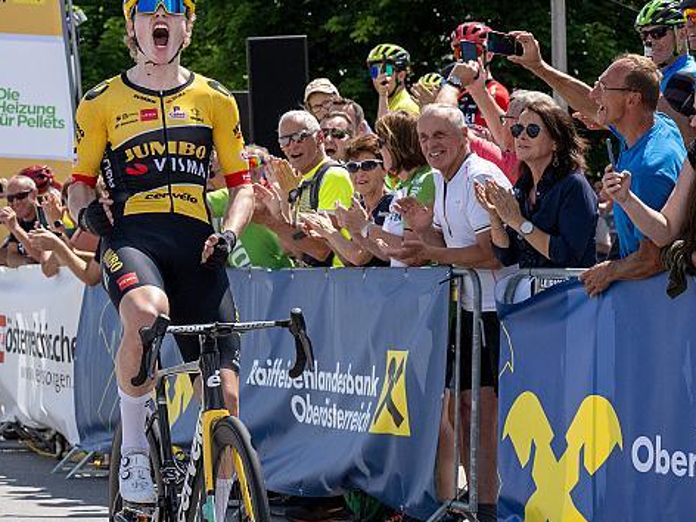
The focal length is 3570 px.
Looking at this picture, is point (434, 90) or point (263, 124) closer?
point (434, 90)

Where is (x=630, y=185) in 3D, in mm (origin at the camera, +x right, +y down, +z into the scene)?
(1090, -293, 13794)

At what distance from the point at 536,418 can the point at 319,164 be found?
5875 mm

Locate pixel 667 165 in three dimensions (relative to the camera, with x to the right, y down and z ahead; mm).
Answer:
(1263, -376, 14131)

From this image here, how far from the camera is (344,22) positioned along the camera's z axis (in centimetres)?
5978

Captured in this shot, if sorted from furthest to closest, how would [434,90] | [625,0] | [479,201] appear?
[625,0] > [434,90] > [479,201]

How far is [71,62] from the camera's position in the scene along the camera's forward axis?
3605 cm

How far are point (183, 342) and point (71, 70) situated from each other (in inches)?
918

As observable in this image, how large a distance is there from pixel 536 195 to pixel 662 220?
9.54 feet

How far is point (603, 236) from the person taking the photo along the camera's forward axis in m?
18.0

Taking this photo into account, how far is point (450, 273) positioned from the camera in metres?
15.9

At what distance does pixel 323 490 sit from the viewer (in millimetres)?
17833

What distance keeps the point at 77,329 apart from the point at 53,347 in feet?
3.46

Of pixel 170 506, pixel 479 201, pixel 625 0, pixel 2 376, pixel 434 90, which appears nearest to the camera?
pixel 170 506

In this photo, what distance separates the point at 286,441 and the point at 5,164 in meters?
17.6

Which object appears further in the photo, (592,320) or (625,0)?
(625,0)

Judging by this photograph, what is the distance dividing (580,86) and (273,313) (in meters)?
2.30

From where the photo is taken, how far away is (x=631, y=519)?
1320cm

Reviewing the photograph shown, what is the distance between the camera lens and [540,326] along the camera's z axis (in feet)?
48.0

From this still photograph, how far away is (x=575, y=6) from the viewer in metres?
58.6

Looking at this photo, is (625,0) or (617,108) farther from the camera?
(625,0)

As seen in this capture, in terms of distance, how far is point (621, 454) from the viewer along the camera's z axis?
13330 millimetres

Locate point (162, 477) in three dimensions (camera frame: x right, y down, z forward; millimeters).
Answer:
(-657, 767, 12687)
